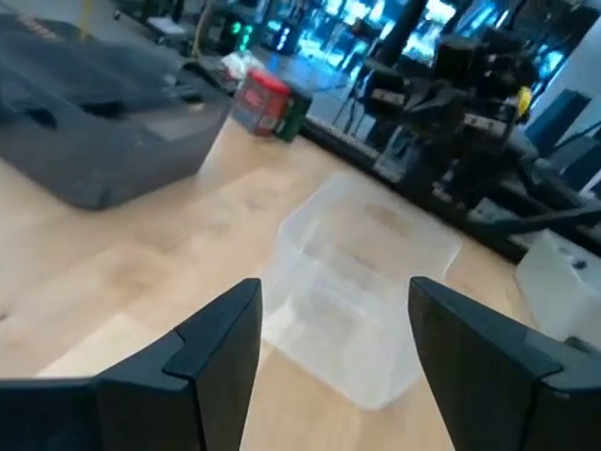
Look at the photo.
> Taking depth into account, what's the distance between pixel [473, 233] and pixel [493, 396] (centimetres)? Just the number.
68
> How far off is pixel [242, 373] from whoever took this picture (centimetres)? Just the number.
9
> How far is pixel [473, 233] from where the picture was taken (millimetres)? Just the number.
691
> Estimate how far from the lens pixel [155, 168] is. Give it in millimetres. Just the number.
351
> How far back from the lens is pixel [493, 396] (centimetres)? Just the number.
7
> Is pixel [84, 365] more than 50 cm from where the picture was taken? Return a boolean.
False
